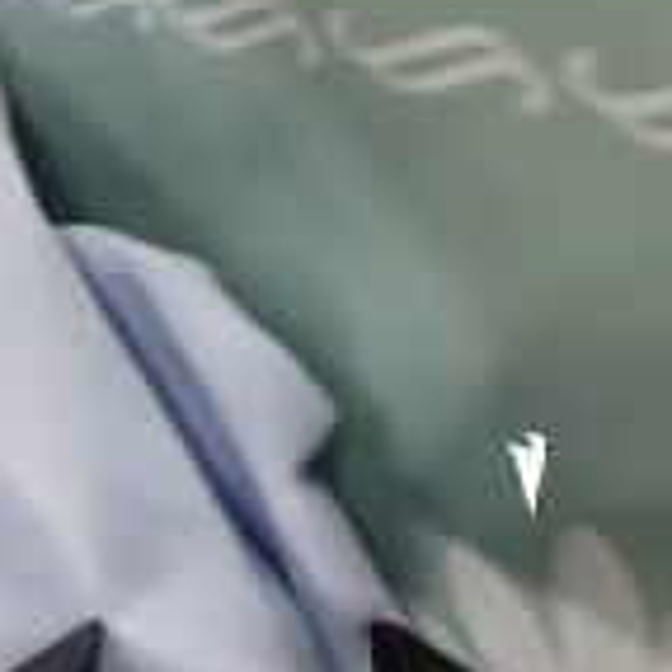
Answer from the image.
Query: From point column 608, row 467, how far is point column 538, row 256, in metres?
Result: About 0.030 metres
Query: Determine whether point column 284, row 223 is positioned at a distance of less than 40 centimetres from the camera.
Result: Yes
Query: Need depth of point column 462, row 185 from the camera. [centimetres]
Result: About 14.9 centimetres
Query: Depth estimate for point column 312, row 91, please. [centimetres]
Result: About 16.1 centimetres
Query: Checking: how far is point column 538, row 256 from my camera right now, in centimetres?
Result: About 14.4 centimetres
